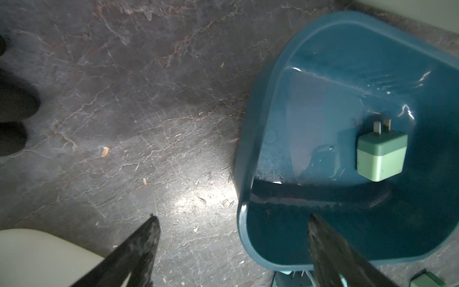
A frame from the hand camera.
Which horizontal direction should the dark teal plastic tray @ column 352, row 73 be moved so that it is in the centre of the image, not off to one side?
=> left
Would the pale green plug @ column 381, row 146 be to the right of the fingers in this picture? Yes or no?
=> Yes
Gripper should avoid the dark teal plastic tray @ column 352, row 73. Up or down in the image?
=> down
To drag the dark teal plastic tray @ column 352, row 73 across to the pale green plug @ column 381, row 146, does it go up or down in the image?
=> down
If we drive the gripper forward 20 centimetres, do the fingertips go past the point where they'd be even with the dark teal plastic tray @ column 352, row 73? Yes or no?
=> Yes
